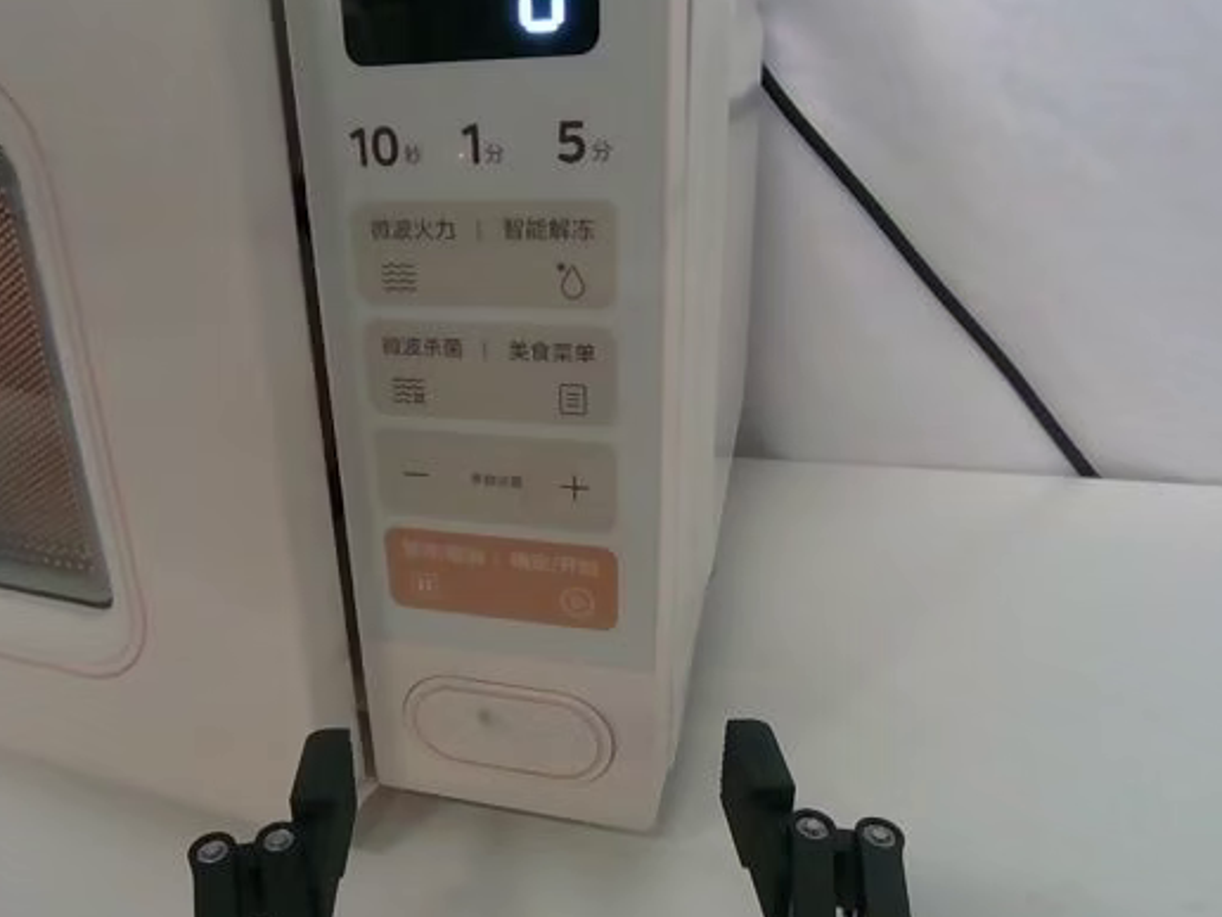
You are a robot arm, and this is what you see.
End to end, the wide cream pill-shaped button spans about 5.7 cm.
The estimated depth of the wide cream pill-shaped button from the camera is 24.8 cm.
